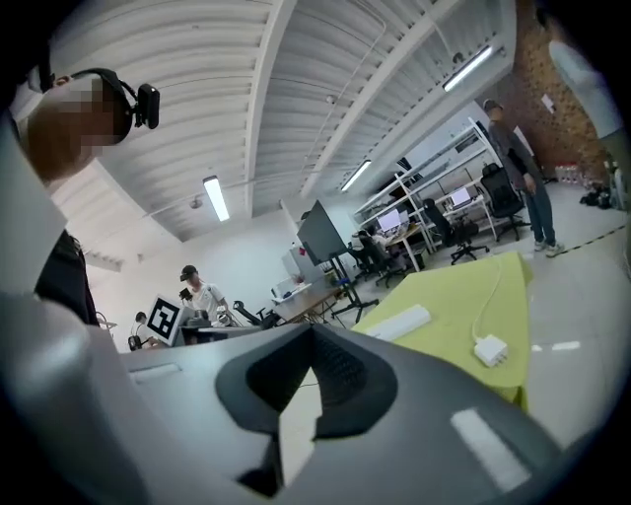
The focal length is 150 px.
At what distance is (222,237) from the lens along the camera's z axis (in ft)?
10.010

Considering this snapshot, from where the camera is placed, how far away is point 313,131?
2.009 meters

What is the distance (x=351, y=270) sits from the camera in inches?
161.04

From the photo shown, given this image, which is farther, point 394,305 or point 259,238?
point 259,238

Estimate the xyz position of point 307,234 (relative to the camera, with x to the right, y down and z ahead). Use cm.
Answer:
(-11.6, -26.9, 238.8)

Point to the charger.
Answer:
[491,348]

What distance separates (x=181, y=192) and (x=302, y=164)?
7.298ft

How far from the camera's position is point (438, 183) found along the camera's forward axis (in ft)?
10.725

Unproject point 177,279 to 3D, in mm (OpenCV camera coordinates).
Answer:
(-2870, 607, 2453)

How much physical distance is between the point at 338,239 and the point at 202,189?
7.441ft

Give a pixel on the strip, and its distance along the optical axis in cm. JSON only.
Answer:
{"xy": [398, 322], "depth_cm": 43.9}

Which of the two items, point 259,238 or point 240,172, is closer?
point 240,172

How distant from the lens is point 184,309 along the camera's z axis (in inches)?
6.92

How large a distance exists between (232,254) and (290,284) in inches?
62.85

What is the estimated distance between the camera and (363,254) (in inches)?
129.85

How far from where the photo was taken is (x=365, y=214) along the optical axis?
4.835 m

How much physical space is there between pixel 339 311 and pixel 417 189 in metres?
2.994

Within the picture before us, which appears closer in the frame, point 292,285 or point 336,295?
point 292,285

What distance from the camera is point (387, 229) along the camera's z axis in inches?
130.54
